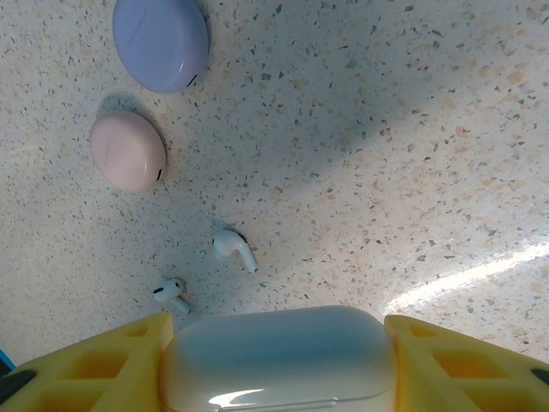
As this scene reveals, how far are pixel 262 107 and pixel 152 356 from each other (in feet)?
0.408

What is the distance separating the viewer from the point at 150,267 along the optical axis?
0.258m

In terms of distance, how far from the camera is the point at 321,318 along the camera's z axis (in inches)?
3.18

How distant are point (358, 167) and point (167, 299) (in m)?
0.170

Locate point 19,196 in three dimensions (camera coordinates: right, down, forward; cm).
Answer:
(-23.1, -1.1, 29.9)

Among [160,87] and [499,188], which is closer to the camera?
[499,188]

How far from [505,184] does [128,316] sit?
30.3 cm

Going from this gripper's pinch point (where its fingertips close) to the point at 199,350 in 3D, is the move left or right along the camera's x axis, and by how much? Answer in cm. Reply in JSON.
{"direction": "left", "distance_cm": 1.9}

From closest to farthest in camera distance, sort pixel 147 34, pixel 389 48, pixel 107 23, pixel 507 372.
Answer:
pixel 507 372
pixel 389 48
pixel 147 34
pixel 107 23

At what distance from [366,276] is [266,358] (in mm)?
115

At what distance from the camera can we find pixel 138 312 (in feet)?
0.958

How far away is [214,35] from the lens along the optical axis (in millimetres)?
159

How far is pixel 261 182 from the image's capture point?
0.182m

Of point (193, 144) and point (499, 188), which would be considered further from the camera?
point (193, 144)

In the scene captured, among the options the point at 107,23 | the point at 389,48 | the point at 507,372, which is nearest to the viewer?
the point at 507,372

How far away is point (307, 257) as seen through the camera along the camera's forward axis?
190mm

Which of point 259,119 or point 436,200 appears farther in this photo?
point 259,119

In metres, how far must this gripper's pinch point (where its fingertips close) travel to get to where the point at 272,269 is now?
0.111

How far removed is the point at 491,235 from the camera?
0.469 feet

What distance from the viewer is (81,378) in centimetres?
6.9

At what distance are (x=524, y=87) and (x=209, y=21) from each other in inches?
5.27

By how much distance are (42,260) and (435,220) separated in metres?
0.356

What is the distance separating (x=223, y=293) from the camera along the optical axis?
0.233 metres

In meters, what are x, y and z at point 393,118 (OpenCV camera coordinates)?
(0.050, -0.038, 0.141)

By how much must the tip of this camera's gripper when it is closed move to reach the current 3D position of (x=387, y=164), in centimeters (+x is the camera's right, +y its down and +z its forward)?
(4.8, -5.5, 5.7)

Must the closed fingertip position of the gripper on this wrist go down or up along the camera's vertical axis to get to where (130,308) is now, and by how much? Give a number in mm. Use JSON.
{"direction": "down", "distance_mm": 53}

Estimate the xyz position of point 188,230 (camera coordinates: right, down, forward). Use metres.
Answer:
(-0.058, 0.014, 0.222)
